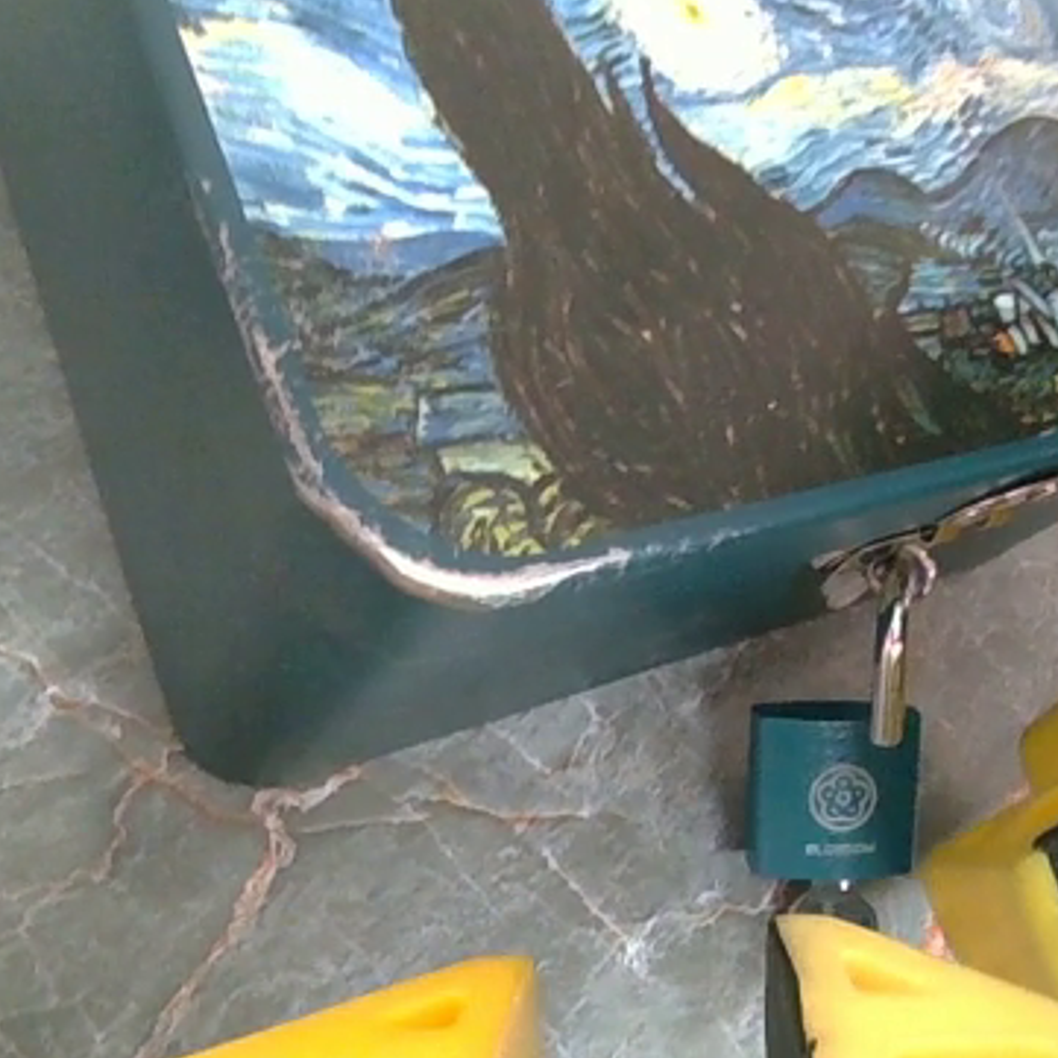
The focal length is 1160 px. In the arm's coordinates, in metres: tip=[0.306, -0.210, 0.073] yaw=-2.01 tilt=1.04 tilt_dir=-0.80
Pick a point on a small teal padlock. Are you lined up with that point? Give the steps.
Small teal padlock: at (830, 763)
Going straight down, the gripper lands at: (396, 1044)
Error right in the image: about 0.053 m
Error up in the image: about 0.037 m
Image right, in the arm's axes = (cos(yaw), sin(yaw)) = (cos(-2.01), sin(-2.01)) = (-0.425, -0.905)
Image up, in the arm's axes = (-sin(yaw), cos(yaw)) = (0.905, -0.425)
Move = error right * image right + error up * image up = 0.053 * (-0.425, -0.905) + 0.037 * (0.905, -0.425) = (0.011, -0.064) m
Goal = tip + move = (0.306, -0.210) + (0.011, -0.064) = (0.317, -0.274) m
Length of the move = sqrt(0.011^2 + (-0.064)^2) = 0.065 m
Lined up (within 0.02 m)? 0.065 >= 0.02, so no
